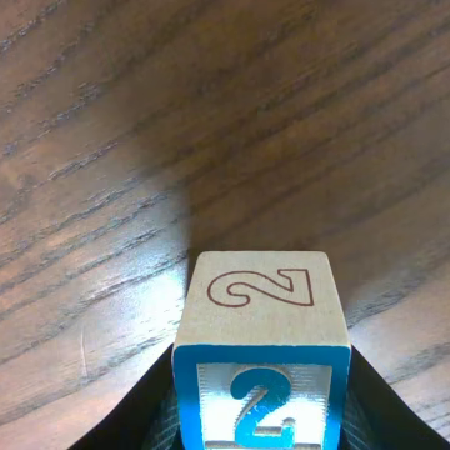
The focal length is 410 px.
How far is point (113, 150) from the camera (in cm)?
8.3
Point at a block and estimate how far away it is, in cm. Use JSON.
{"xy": [261, 355], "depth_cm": 6.6}
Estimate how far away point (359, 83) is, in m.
0.076
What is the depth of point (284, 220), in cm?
8.9
